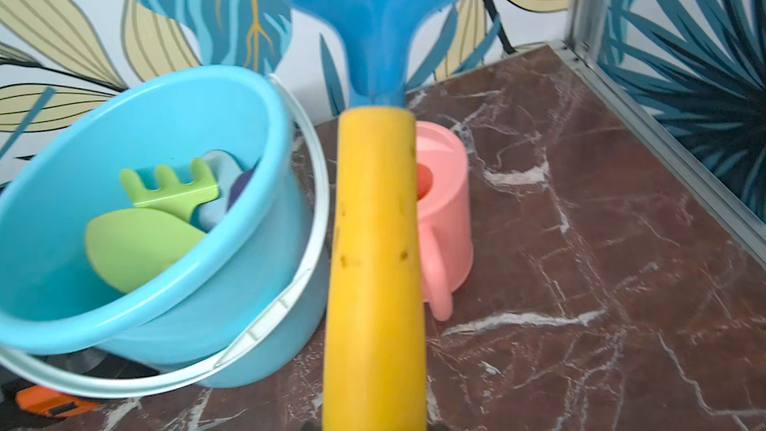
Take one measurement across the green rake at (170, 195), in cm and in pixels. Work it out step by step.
True size ≈ 4.3 cm
Opposite edges: (166, 165), (174, 215)
Size in the image = √((174 - 166)² + (215 - 165)²) = 51 px
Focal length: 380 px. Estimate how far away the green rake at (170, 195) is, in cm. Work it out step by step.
Depth = focal length × true size / size in the image = 380 × 4.3 / 51 = 32.0 cm
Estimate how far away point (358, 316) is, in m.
0.078
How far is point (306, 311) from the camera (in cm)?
31.5
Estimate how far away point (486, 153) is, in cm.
43.4
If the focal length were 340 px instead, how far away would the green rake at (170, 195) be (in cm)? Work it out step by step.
Depth = focal length × true size / size in the image = 340 × 4.3 / 51 = 28.7 cm
